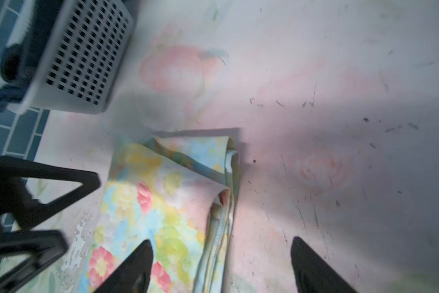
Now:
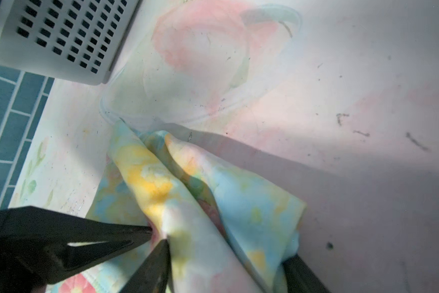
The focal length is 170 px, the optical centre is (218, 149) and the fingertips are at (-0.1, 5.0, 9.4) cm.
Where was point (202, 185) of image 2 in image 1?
[181, 156]
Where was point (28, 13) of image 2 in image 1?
[54, 69]
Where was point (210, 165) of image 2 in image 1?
[185, 141]
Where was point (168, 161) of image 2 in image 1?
[158, 150]
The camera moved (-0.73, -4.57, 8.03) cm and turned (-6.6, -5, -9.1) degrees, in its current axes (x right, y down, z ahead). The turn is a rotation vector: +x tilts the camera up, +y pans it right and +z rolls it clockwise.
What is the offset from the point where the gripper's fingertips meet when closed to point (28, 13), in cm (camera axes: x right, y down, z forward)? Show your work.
Match in image 1: (54, 69)
Lens distortion: small
With the camera's turn undone = (54, 69) rotated by (6.6, 5, 9.1) degrees = (86, 27)
Disparity in x = 86 − 28 = 58 px
Pixels from centre = 86 − 218 = -132 px
Depth = (focal length × move right − pixels from centre × move ahead) ÷ disparity = (170 × (-0.73) − (-132) × 8.03) ÷ 58 = (-124.1 − (-1059.96)) ÷ 58 = 935.86 ÷ 58 = 16.1 cm
Right of the camera ≈ -17.9 cm
Down from the camera ≈ -12.0 cm
From the fingertips = (right, down, depth) − fingertips = (-17.9, -12.0, 16.1) − (-0.1, 5.0, 9.4) = (-17.8, -17.0, 6.7) cm
Between the fingers? no
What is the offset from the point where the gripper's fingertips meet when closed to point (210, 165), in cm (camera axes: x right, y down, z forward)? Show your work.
Match in image 1: (185, 141)
Lens distortion: small
With the camera's turn undone = (185, 141) rotated by (6.6, 5, 9.1) degrees = (203, 117)
Disparity in y = 117 − 165 = -48 px
Pixels from centre = 117 − 149 = -32 px
Depth = (focal length × move down − pixels from centre × move ahead) ÷ disparity = (170 × (-4.57) − (-32) × 8.03) ÷ (-48) = (-776.9 − (-256.96)) ÷ (-48) = -519.94 ÷ (-48) = 10.8 cm
Right of the camera = (x − centre x) × depth ÷ focal length = (210 − 218) × 10.8 ÷ 170 = -0.5 cm
Down from the camera = (y − centre y) × depth ÷ focal length = (165 − 149) × 10.8 ÷ 170 = 1.0 cm
From the fingertips = (right, down, depth) − fingertips = (-0.5, 1.0, 10.8) − (-0.1, 5.0, 9.4) = (-0.4, -4.0, 1.4) cm
Between the fingers? no
